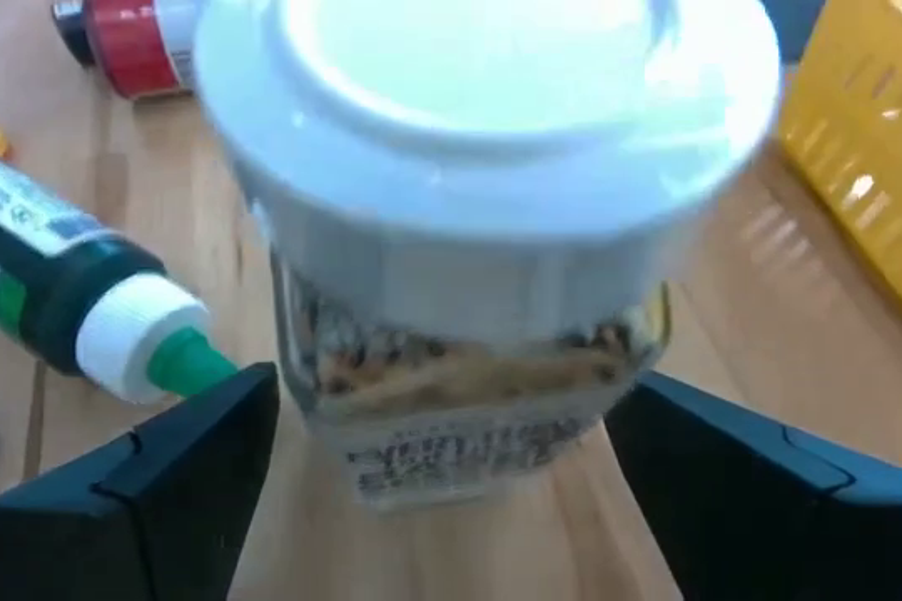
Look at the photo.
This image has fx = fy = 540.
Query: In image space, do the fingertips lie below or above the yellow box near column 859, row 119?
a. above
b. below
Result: b.
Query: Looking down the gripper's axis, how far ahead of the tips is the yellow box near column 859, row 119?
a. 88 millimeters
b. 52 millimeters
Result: b.
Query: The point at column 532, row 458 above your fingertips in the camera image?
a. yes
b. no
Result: b.
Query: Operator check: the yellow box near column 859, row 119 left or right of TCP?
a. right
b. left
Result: a.
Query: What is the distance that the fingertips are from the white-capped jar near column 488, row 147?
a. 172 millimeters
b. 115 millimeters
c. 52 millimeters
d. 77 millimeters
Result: d.
